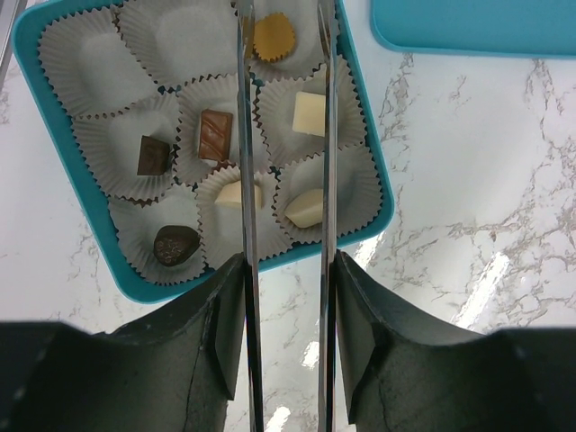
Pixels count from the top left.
Q: left or right for the tray @ column 32, row 22
A: I'm going with left.
Q: left or right for the chocolate @ column 176, row 242
A: I'm going with left.
Q: left or right for the lid
A: I'm going with right.
Q: Would a 50 mm advance of the TCP along its approach vector fall short of the chocolate @ column 176, row 242?
A: yes
